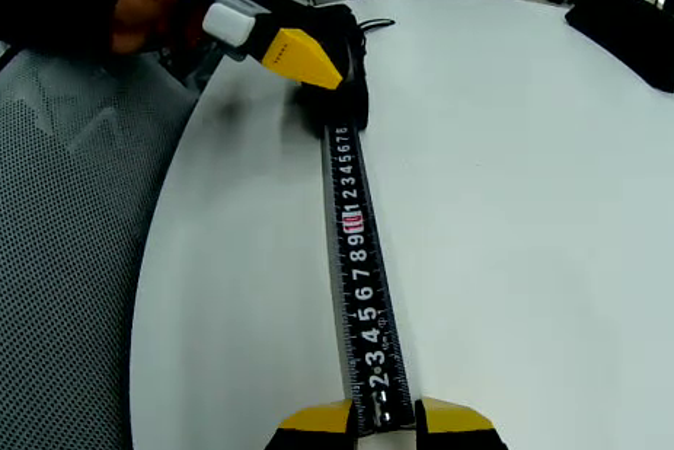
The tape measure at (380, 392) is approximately 24mm in width.
